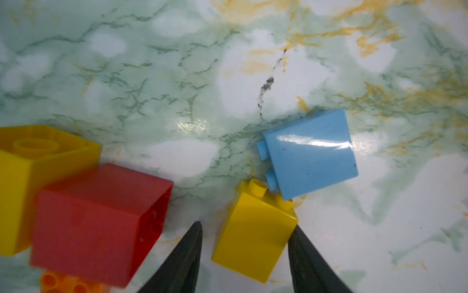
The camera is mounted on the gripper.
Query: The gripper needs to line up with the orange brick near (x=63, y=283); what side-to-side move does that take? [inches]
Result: Left: 3.8 inches.
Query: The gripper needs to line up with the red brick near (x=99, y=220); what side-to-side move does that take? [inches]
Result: Left: 2.3 inches.
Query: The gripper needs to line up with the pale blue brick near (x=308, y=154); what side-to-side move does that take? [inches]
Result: Right: 1.2 inches.
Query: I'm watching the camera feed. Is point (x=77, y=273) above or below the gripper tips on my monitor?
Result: Below.
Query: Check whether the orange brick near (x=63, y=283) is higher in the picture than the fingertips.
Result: No.
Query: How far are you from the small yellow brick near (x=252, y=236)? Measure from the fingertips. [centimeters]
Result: 1.7 centimeters.
